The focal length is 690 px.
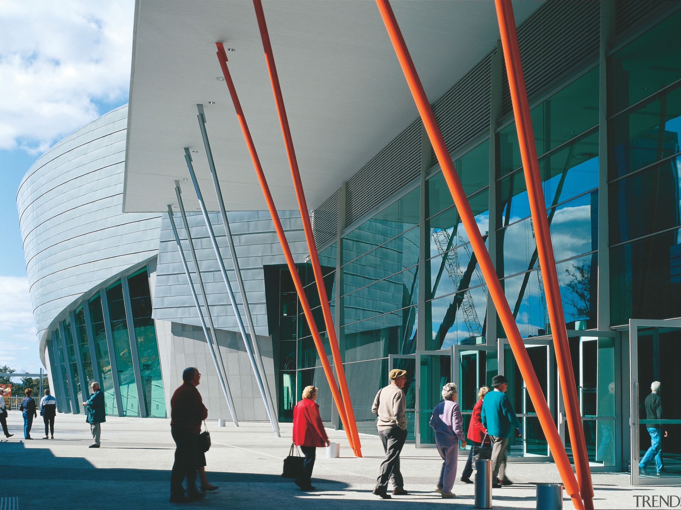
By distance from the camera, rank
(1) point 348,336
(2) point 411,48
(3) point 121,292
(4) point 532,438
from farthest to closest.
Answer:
(3) point 121,292 → (1) point 348,336 → (2) point 411,48 → (4) point 532,438

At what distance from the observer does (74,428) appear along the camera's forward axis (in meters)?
27.5

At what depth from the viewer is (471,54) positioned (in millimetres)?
16990

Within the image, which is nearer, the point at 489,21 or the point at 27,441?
the point at 489,21

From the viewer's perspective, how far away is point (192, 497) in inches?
331

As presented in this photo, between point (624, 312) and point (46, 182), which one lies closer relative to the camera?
point (624, 312)

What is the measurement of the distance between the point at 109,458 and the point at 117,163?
102 feet

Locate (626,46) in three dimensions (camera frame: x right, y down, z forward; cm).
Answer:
(502, -367, 1212)

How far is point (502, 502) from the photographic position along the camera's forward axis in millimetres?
8541

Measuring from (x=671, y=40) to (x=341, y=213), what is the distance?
18.3 m

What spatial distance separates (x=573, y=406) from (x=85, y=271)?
132ft

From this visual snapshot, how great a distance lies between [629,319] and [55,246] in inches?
1705

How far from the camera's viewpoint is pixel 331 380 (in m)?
17.6

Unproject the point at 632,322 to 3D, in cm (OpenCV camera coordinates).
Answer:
(432, 100, 1021)

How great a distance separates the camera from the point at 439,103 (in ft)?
64.9

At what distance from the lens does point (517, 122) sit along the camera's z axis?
9.57 meters

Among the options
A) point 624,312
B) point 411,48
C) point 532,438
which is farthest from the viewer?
point 411,48

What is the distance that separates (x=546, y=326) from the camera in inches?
556

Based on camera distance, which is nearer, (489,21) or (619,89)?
(619,89)

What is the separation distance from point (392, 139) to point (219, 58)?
7830 mm

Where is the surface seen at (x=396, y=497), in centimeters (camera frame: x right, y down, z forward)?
(71, 309, 876)

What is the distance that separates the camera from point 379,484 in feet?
28.7

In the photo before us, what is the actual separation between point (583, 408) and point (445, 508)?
5.44 meters
